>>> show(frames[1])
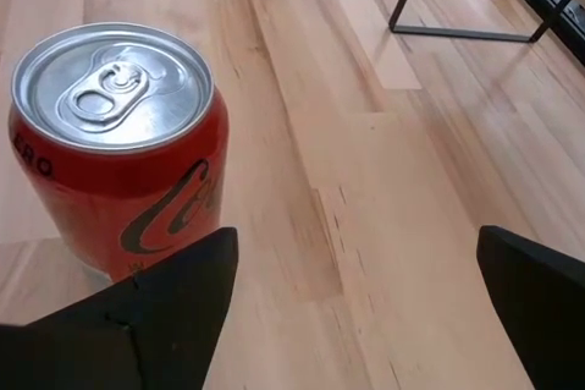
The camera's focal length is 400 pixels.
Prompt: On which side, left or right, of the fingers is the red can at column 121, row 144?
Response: Left.

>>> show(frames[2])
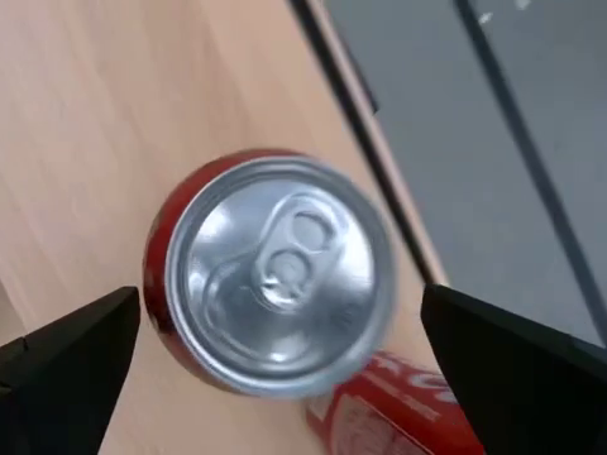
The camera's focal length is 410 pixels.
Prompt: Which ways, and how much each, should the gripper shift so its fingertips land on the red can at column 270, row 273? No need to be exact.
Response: Left by 5 mm, up by 9 mm, back by 2 mm.

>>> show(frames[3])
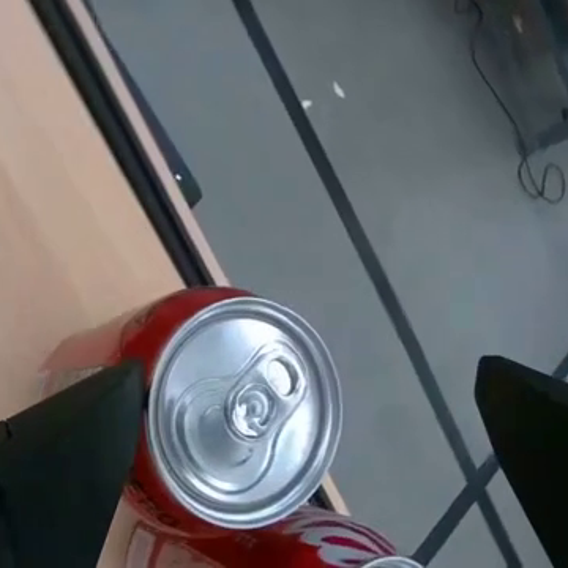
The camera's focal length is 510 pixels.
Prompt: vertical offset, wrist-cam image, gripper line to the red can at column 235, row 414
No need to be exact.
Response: Down by 16 mm.

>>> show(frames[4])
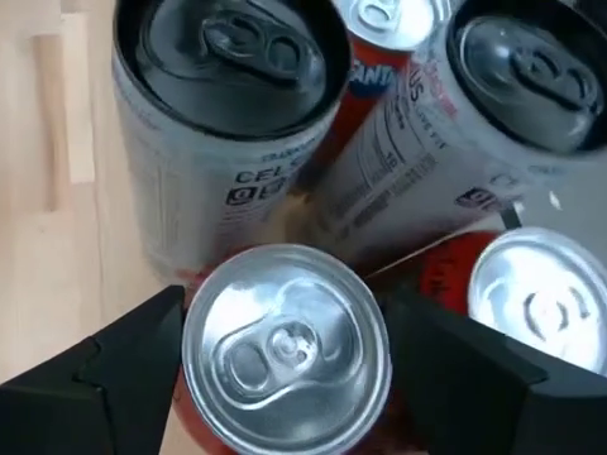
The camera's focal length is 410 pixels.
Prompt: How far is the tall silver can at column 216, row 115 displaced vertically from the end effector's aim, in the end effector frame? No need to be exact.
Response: Up by 48 mm.

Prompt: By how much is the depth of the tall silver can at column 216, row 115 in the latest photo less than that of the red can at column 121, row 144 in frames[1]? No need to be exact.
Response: 23 mm.

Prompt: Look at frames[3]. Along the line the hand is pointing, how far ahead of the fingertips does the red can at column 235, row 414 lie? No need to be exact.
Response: 8 mm.

